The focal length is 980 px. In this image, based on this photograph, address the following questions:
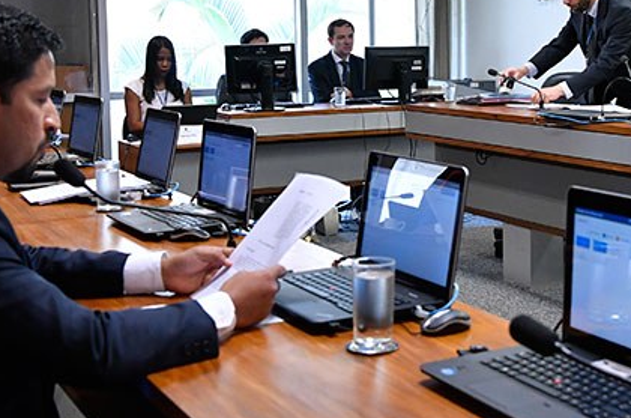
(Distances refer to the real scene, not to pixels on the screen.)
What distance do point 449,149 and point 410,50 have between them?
101 centimetres

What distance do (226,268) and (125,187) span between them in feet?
5.36

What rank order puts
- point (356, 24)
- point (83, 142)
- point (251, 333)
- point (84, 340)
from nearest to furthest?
point (84, 340) < point (251, 333) < point (83, 142) < point (356, 24)

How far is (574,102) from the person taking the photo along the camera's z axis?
16.7ft

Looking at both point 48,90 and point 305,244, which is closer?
point 48,90

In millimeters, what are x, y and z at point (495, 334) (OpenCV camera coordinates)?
(325, 227, 1770)

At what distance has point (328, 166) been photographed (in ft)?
19.9

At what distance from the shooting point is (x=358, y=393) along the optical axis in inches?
60.5

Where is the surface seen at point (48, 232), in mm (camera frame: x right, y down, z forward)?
(-778, 65, 2998)

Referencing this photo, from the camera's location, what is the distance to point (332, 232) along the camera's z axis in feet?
20.7

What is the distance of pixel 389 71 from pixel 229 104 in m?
1.03

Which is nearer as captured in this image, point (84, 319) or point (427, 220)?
point (84, 319)

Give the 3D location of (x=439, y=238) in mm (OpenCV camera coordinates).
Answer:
(243, 58, 1919)

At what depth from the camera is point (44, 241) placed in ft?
9.37

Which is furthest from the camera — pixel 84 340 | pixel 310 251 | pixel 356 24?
pixel 356 24

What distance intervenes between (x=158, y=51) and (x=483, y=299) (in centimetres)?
260

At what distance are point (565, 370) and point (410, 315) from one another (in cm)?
46

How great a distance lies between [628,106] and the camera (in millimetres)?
5387

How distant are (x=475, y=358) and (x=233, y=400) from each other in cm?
39

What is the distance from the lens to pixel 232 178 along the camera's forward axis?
9.77 feet

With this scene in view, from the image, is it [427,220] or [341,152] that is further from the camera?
[341,152]

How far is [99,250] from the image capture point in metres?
2.68

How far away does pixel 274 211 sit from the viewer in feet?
6.73
